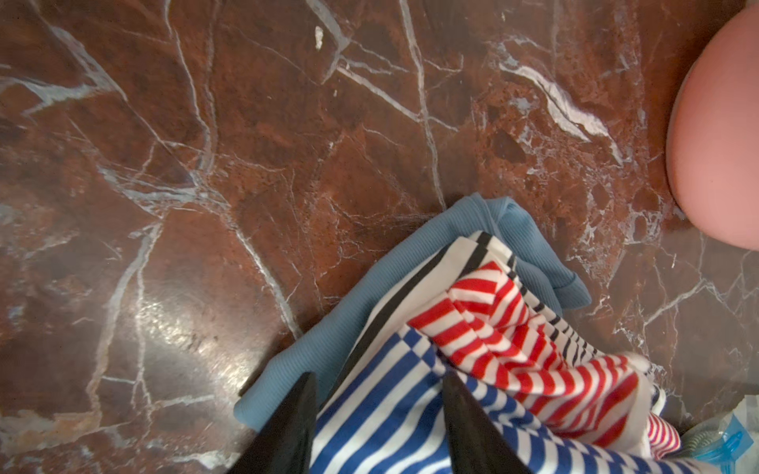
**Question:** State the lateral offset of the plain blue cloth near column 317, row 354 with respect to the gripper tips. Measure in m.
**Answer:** 0.030 m to the left

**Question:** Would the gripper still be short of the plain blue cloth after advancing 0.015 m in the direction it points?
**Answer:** yep

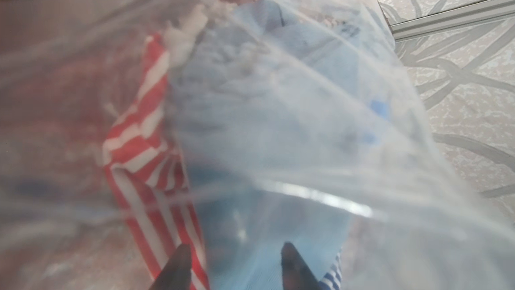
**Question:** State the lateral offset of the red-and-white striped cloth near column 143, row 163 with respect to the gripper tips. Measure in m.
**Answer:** 0.047 m to the left

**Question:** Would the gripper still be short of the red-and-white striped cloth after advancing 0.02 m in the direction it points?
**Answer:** yep

